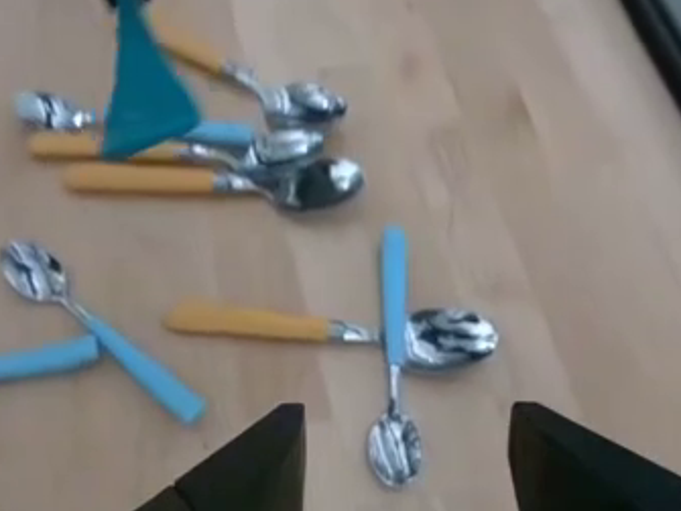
My fingers vs the blue handle at 57,359: how far apart, left to right, in centimetres? Count right as positive.
Answer:
-16.9
How deep is the light-blue handle at 395,239 relative to the fingertips, in the gripper's pointing direction, in centimetres?
Answer:
29.8
